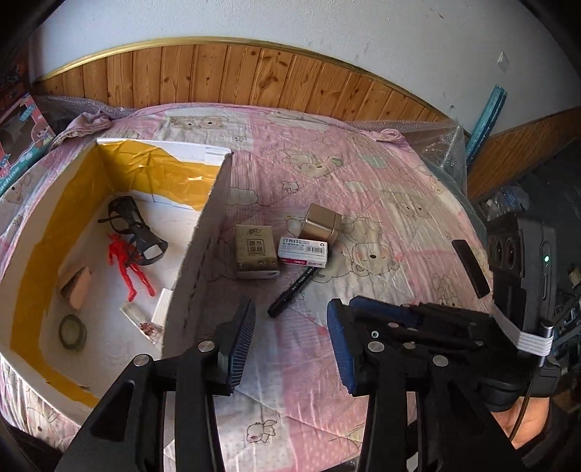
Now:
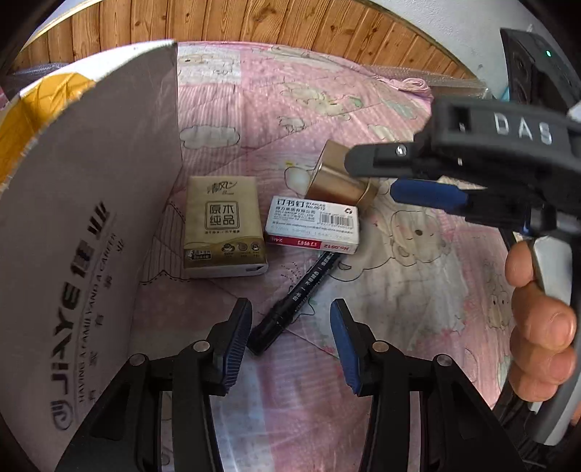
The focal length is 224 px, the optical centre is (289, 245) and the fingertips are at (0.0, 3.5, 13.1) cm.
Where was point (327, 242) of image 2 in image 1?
[310, 261]
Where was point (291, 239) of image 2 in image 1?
[291, 260]
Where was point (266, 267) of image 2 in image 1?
[278, 272]
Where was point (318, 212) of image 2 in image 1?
[305, 245]
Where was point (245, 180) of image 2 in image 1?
[266, 228]
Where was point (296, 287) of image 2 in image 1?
[294, 284]
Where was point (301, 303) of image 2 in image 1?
[296, 292]
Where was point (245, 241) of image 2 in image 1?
[268, 259]
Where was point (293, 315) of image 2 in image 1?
[291, 299]
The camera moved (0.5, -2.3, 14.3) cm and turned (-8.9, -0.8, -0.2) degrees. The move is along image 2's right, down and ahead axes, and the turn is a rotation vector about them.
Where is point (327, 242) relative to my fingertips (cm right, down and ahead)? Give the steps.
Match in image 1: (310, 261)
Lens distortion: small
Corrected for the turn = (310, 261) rotated by (8.9, 0.8, 0.2) degrees = (313, 226)
Disparity in y = 226 - 242 = -16 px
Pixels from centre = 226 - 245 = -19 px
Depth = (focal length * move down - pixels from centre * move ahead) / disparity = (224 * (-2.3) - (-19) * 14.3) / (-16) = (-515.2 - (-271.7)) / (-16) = -243.5 / (-16) = 15.2 cm
Right of the camera = (x - centre x) * depth / focal length = (327 - 289) * 15.2 / 224 = 2.6 cm
Down from the camera = (y - centre y) * depth / focal length = (242 - 245) * 15.2 / 224 = -0.2 cm
From the fingertips = (right, down, depth) - fingertips = (2.6, -0.2, 15.2) - (0.0, 3.5, 13.1) = (2.6, -3.7, 2.1) cm
Would the fingertips close on that exact spot? no
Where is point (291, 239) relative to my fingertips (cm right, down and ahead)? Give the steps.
Match in image 1: (291, 260)
Lens distortion: too large to triangulate
Estimated depth: about 15.8 cm
Right of the camera = (x - centre x) * depth / focal length = (291 - 289) * 15.8 / 224 = 0.1 cm
Down from the camera = (y - centre y) * depth / focal length = (239 - 245) * 15.8 / 224 = -0.4 cm
From the fingertips = (right, down, depth) - fingertips = (0.1, -0.4, 15.8) - (0.0, 3.5, 13.1) = (0.1, -3.9, 2.7) cm
Would the fingertips close on that exact spot? no
